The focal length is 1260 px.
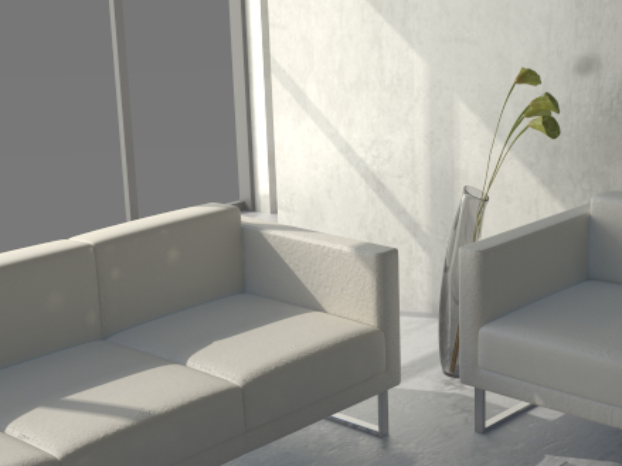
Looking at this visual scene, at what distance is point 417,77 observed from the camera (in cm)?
481

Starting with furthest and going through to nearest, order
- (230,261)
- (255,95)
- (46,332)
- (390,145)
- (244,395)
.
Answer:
(255,95) → (390,145) → (230,261) → (46,332) → (244,395)

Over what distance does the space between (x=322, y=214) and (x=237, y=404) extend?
2.05 metres

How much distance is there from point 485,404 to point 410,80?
4.94 ft

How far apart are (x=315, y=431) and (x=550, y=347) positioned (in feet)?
2.71

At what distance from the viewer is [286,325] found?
377 centimetres

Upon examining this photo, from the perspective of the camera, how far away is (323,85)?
17.0 ft

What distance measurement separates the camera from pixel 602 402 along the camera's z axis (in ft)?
11.5

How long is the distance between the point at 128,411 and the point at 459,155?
1.99 m

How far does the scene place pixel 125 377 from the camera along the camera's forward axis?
135 inches

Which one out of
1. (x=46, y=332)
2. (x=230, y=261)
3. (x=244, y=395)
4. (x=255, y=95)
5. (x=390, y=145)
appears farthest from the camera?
(x=255, y=95)

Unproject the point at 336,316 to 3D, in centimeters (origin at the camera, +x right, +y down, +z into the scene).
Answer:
(8, 26, 387)

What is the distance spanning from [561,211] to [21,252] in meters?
1.90

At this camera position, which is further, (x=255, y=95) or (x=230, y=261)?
(x=255, y=95)

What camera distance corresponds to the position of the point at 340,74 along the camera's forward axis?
5.10m

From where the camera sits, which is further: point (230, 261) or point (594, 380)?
point (230, 261)

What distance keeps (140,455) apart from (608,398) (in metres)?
1.29

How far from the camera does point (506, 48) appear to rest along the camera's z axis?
449 cm

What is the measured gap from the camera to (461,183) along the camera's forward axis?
4.77 m

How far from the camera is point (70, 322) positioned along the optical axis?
12.1 feet

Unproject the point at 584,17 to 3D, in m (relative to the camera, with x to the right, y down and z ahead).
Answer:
(0.93, -0.74, 4.23)

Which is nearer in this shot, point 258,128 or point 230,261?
point 230,261

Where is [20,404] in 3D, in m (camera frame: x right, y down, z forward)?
(-0.73, 0.44, 3.28)
